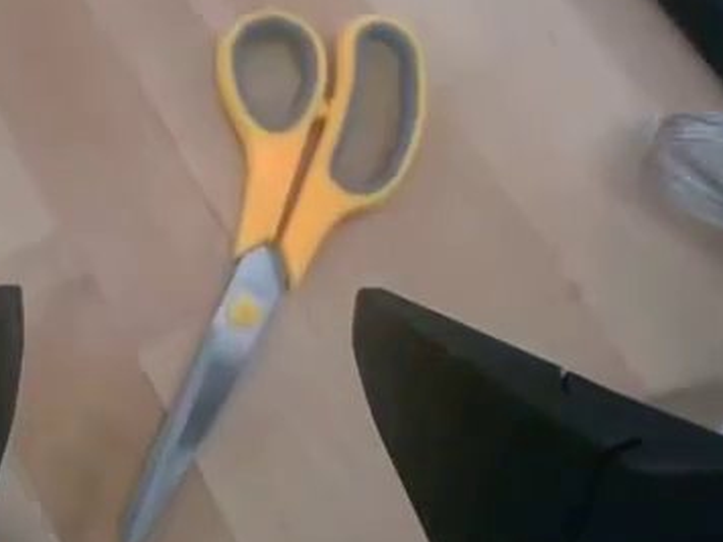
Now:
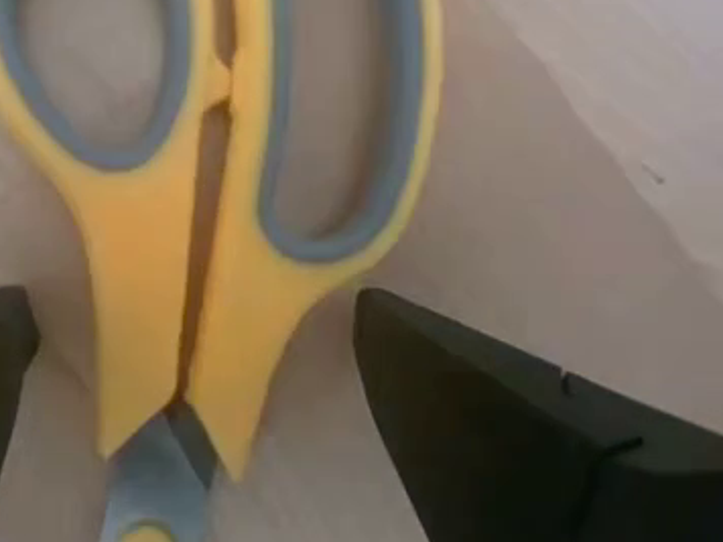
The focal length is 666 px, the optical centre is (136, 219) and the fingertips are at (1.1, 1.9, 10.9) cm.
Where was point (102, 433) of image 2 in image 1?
[234, 243]
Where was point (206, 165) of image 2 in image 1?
[308, 145]
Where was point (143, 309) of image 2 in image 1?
[261, 189]
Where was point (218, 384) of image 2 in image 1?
[295, 239]
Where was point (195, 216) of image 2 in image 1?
[299, 164]
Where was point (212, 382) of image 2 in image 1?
[292, 237]
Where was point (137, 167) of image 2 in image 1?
[280, 131]
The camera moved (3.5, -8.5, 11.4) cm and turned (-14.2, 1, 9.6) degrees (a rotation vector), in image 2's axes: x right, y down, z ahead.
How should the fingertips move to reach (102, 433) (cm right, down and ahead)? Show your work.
Same point in image 1: (234, 243)
Lens distortion: small
With the camera's turn undone = (234, 243) rotated by (14.2, -1, -9.6) degrees = (213, 60)
Parallax in y = 60 − 433 = -373 px
Pixels from centre = 60 − 219 = -159 px
Depth = (focal length × move down − pixels from centre × move ahead) / parallax = (666 × (-8.5) − (-159) × 11.4) / (-373) = (-5661 − (-1812.6)) / (-373) = -3848.4 / (-373) = 10.3 cm
Right of the camera = (x − centre x) × depth / focal length = (102 − 136) × 10.3 / 666 = -0.5 cm
Down from the camera = (y − centre y) × depth / focal length = (433 − 219) × 10.3 / 666 = 3.3 cm
From the fingertips = (right, down, depth) − fingertips = (-0.5, 3.3, 10.3) − (1.1, 1.9, 10.9) = (-1.6, 1.4, -0.6) cm
Would the fingertips close on that exact spot? maybe
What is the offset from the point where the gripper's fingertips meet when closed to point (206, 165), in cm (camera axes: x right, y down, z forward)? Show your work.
Same point in image 1: (308, 145)
Lens distortion: small
With the camera's turn undone = (308, 145) rotated by (14.2, -1, -9.6) degrees = (277, -58)
Parallax in y = -58 − 165 = -223 px
Pixels from centre = -58 − 219 = -277 px
Depth = (focal length × move down − pixels from centre × move ahead) / parallax = (666 × (-8.5) − (-277) × 11.4) / (-223) = (-5661 − (-3157.8)) / (-223) = -2503.2 / (-223) = 11.2 cm
Right of the camera = (x − centre x) × depth / focal length = (206 − 136) × 11.2 / 666 = 1.2 cm
Down from the camera = (y − centre y) × depth / focal length = (165 − 219) × 11.2 / 666 = -0.9 cm
From the fingertips = (right, down, depth) − fingertips = (1.2, -0.9, 11.2) − (1.1, 1.9, 10.9) = (0.1, -2.8, 0.3) cm
Would the fingertips close on that exact spot? no
